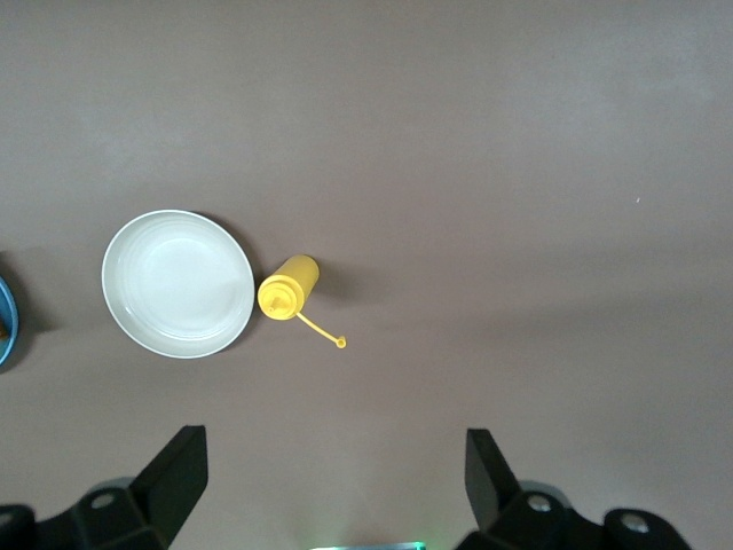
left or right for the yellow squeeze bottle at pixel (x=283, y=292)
left
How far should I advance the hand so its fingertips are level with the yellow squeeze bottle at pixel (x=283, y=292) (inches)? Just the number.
10.8
